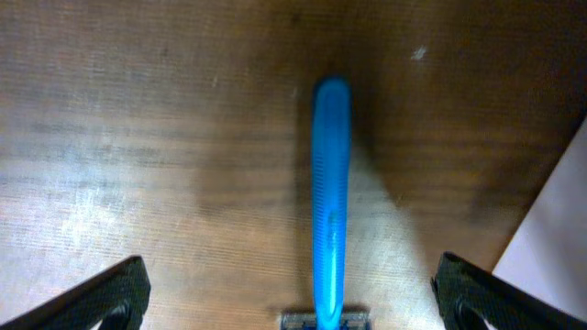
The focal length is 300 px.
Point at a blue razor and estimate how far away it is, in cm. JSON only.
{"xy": [330, 211], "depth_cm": 9.0}
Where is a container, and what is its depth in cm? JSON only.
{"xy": [559, 230], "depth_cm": 9.4}
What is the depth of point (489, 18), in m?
0.080
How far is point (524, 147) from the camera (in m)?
0.096
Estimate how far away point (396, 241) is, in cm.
11.5
